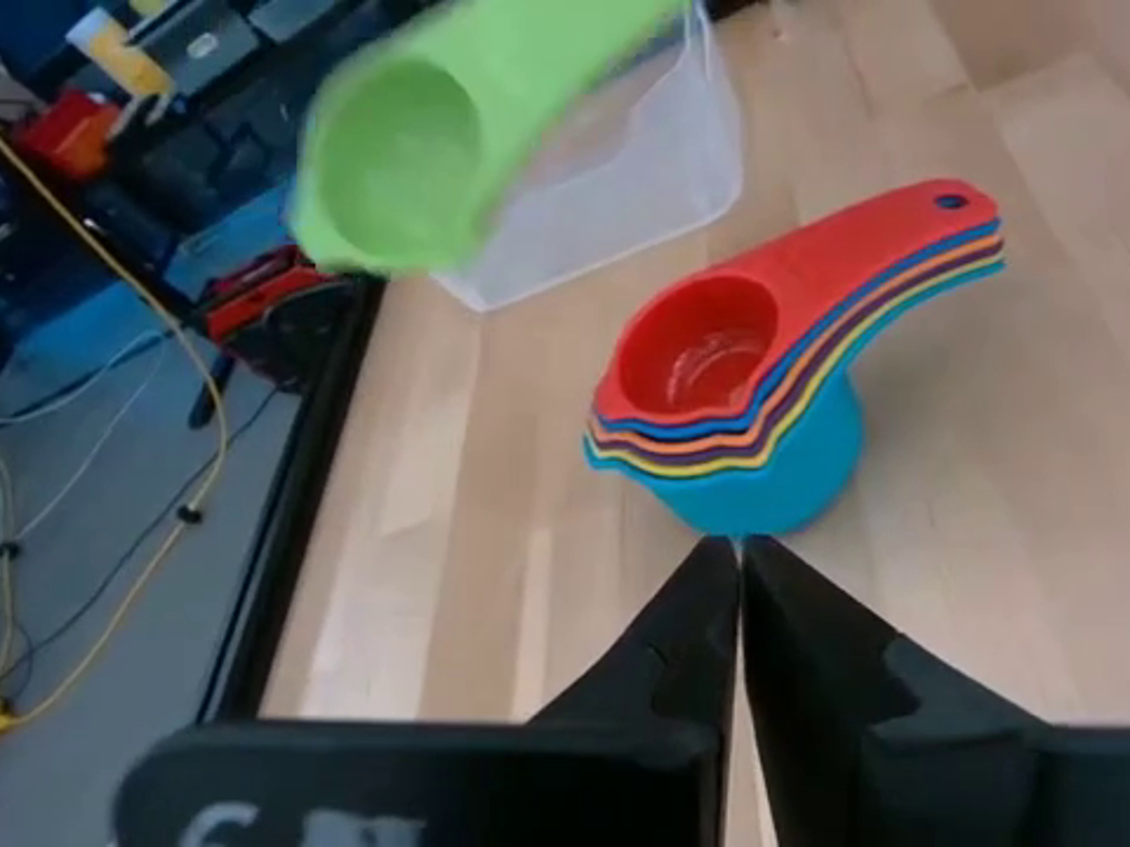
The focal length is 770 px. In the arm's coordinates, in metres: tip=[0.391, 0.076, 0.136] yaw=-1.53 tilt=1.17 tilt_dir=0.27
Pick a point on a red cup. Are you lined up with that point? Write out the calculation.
Red cup: at (702, 354)
Going straight down, the gripper lands at: (949, 828)
Offset right in the image ≈ -0.039 m
Offset up in the image ≈ 0.152 m
Image right, in the arm's axes = (cos(yaw), sin(yaw)) = (cos(-1.53), sin(-1.53)) = (0.041, -0.999)
Image up, in the arm's axes = (-sin(yaw), cos(yaw)) = (0.999, 0.041)
Move = offset right × image right + offset up × image up = -0.039 × (0.041, -0.999) + 0.152 × (0.999, 0.041) = (0.150, 0.045) m
Goal = tip + move = (0.391, 0.076) + (0.150, 0.045) = (0.541, 0.121) m
Distance to move = √(0.150² + 0.045²) = 0.157 m
Lined up (within 0.02 m)? 0.157 ≥ 0.02, so no
